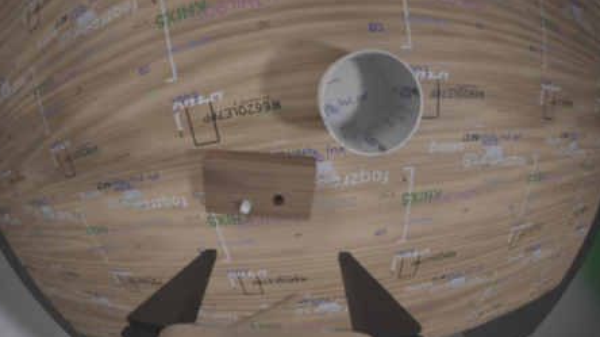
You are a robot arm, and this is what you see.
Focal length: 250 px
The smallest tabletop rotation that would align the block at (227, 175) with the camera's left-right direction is 6 deg.
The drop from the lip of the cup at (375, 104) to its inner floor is 0.043 metres.
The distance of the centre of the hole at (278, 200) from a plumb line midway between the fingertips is 0.011 metres.
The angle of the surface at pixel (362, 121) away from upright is 90 deg.
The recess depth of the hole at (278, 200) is 0.010 metres.
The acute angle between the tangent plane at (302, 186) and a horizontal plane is 0 deg.
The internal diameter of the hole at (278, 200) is 0.011 metres.
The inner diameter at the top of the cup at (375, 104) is 0.066 metres.
